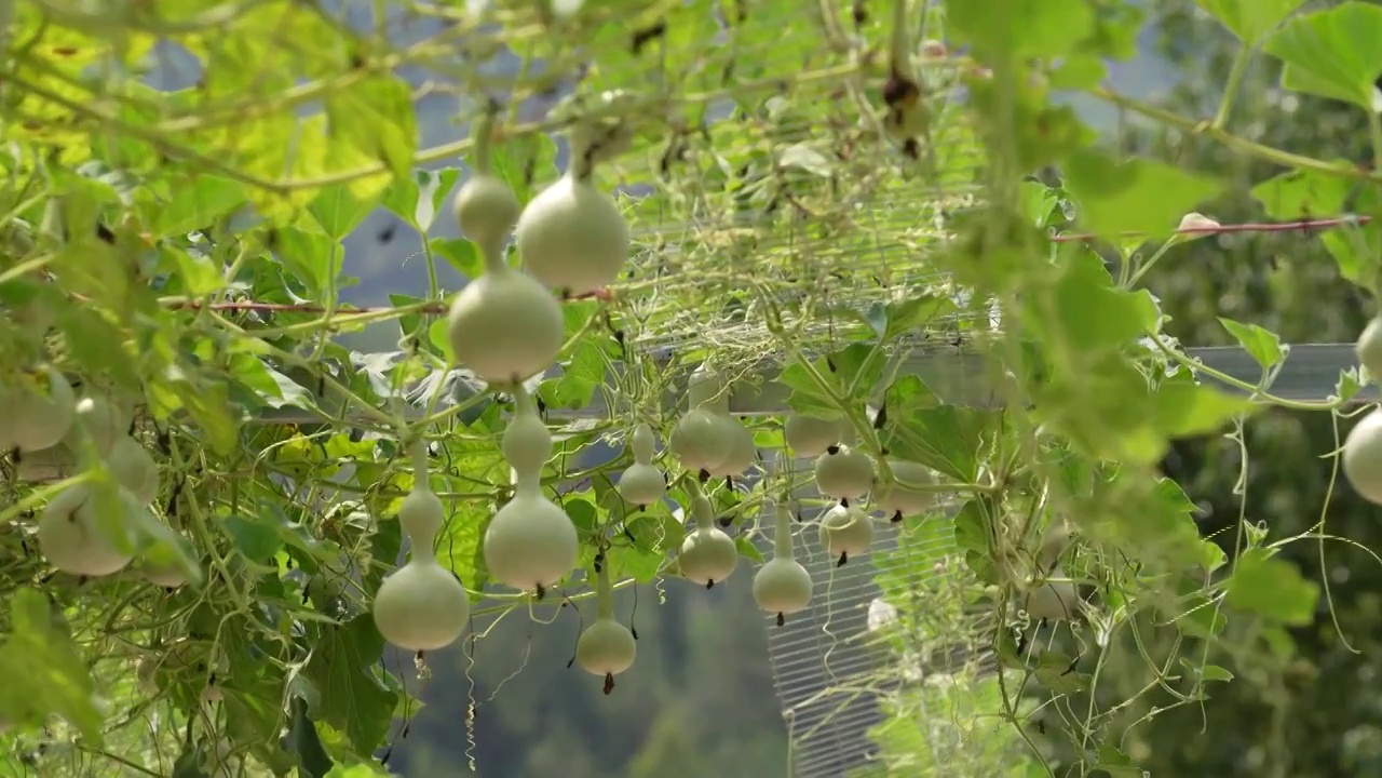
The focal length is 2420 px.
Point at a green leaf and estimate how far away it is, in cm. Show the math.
Pixel: (1134, 195)
Endpoints: (1066, 188), (1219, 192)
Size in the image = sqrt((1219 - 1066)^2 + (192 - 188)^2) = 153 px
Actual size: about 9.7 cm
Depth = focal length * actual size / size in the image = 2420 * 9.7 / 153 = 153.4 cm
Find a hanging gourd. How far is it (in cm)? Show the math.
Pixel: (502, 295)
Endpoints: (477, 121), (513, 384)
Size in the image = sqrt((513 - 477)^2 + (384 - 121)^2) = 265 px
Actual size: about 19.1 cm
Depth = focal length * actual size / size in the image = 2420 * 19.1 / 265 = 174.4 cm
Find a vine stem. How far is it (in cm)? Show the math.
Pixel: (1233, 86)
Endpoints: (1217, 129), (1247, 44)
Size in the image = sqrt((1247 - 1217)^2 + (129 - 44)^2) = 90 px
Actual size: about 6.9 cm
Depth = focal length * actual size / size in the image = 2420 * 6.9 / 90 = 185.5 cm
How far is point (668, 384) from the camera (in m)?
2.759
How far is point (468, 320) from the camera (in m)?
1.730
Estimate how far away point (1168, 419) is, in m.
1.614
